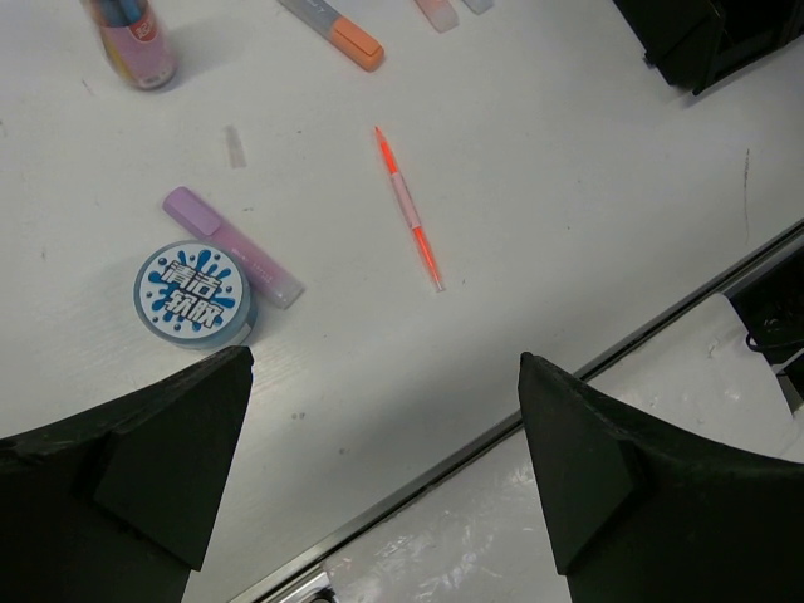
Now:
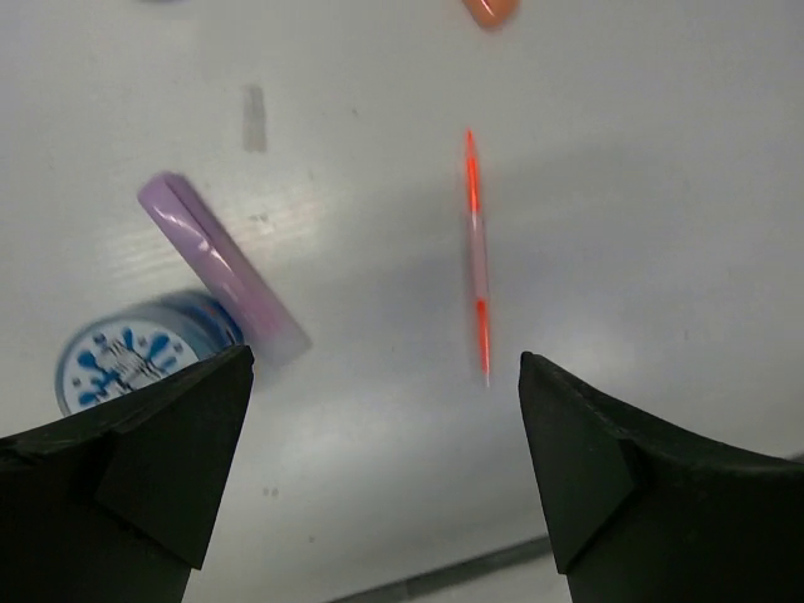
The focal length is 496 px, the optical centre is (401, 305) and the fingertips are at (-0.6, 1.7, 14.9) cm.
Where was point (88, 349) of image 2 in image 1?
[155, 270]
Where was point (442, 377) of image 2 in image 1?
[407, 291]
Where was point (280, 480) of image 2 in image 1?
[304, 404]
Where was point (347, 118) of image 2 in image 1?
[295, 136]
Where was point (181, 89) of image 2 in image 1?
[181, 138]
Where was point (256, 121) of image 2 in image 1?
[235, 148]
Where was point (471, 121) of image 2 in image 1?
[376, 122]
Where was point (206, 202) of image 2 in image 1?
[209, 204]
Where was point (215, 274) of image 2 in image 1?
[226, 245]
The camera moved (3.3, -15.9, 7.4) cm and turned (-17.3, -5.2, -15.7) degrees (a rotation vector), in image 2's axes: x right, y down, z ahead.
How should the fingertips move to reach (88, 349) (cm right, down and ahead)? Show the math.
In image 1: (155, 270)
Lens distortion: small
Without the rotation = (155, 270) rotated by (17.3, 5.2, 15.7) degrees = (230, 53)
Parallax in y = 53 - 349 = -296 px
Pixels from centre = 53 - 305 = -252 px
Depth = (focal length * move down - pixels from centre * move ahead) / parallax = (496 * (-15.9) - (-252) * 7.4) / (-296) = (-7886.4 - (-1864.8)) / (-296) = -6021.6 / (-296) = 20.3 cm
Right of the camera: about -13.0 cm
Down from the camera: about 1.8 cm
Offset = (right, down, depth) - fingertips = (-13.0, 1.8, 20.3) - (-0.6, 1.7, 14.9) = (-12.4, 0.1, 5.4) cm
Is that point where the fingertips would close? no
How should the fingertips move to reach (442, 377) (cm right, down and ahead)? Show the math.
In image 1: (407, 291)
Lens distortion: small
Without the rotation = (407, 291) rotated by (17.3, 5.2, 15.7) degrees = (479, 145)
Parallax in y = 145 - 377 = -232 px
Pixels from centre = 145 - 305 = -160 px
Depth = (focal length * move down - pixels from centre * move ahead) / parallax = (496 * (-15.9) - (-160) * 7.4) / (-232) = (-7886.4 - (-1184)) / (-232) = -6702.4 / (-232) = 28.9 cm
Right of the camera = (x - centre x) * depth / focal length = (442 - 401) * 28.9 / 496 = 2.4 cm
Down from the camera = (y - centre y) * depth / focal length = (377 - 305) * 28.9 / 496 = 4.2 cm
Offset = (right, down, depth) - fingertips = (2.4, 4.2, 28.9) - (-0.6, 1.7, 14.9) = (3.0, 2.5, 14.0) cm
Is that point where the fingertips would close? no
